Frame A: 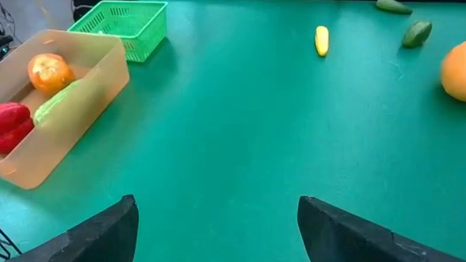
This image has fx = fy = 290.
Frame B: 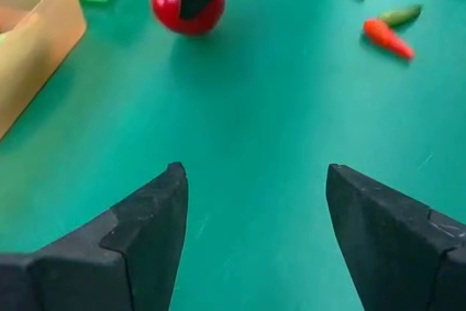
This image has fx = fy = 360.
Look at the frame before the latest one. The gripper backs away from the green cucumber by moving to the left.
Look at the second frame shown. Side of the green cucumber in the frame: right.
